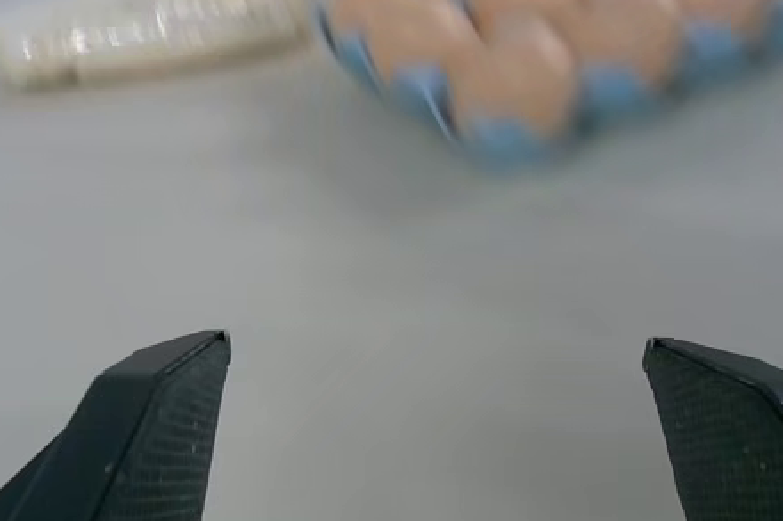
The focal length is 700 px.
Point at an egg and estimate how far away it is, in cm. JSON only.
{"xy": [422, 31], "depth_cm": 24.6}
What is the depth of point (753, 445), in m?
0.074
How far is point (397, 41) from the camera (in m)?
0.250
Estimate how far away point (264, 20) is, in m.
0.356
